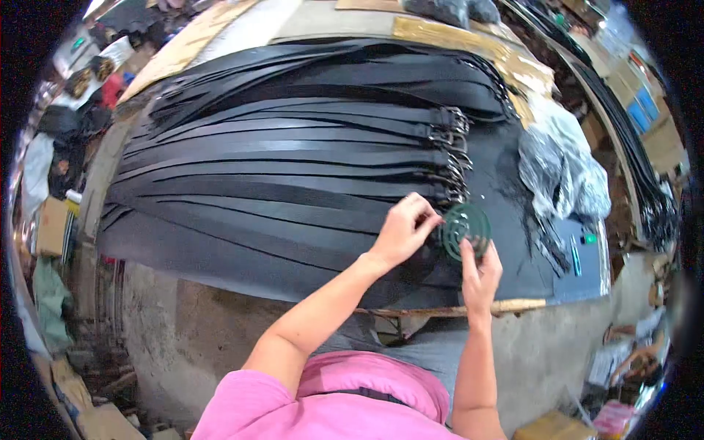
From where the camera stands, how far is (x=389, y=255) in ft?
1.05

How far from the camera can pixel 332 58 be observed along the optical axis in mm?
425

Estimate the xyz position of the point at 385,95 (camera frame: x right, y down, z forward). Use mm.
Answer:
(70, -291, 423)

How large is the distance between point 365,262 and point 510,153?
44.2 centimetres

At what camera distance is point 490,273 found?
277 mm

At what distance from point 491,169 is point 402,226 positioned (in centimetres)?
28.4

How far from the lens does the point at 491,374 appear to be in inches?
10.33

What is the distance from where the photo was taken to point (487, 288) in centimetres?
27.8

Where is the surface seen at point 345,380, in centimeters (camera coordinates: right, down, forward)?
(-1.2, 24.1, 30.3)

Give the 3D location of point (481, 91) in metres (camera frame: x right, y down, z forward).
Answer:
(0.327, -0.353, 0.425)

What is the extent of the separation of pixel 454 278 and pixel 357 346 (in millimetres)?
232

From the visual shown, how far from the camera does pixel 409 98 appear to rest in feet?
1.39

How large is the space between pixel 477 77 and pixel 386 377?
701mm

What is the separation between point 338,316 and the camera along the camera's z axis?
0.33m

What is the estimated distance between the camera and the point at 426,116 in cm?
42.0

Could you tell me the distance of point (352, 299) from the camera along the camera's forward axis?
33.4 cm

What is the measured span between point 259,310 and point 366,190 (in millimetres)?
903
